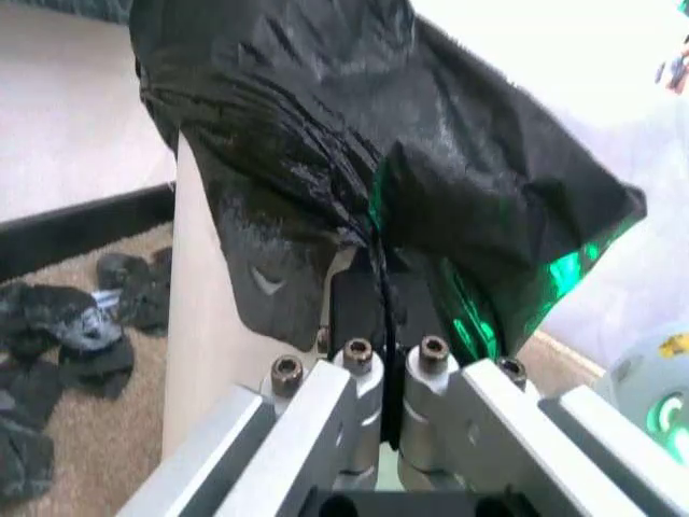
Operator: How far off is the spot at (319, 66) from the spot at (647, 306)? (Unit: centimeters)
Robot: Approximately 82.4 cm.
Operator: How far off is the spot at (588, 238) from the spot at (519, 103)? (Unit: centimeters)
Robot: Approximately 4.6 cm.
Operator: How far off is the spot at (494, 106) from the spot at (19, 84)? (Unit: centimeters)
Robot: Approximately 41.6 cm.
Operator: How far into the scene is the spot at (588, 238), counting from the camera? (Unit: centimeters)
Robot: That's 13.2 cm.
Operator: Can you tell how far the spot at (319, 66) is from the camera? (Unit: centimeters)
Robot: I'd estimate 12.7 cm.
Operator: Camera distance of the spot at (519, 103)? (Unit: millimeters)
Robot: It's 128 mm away.
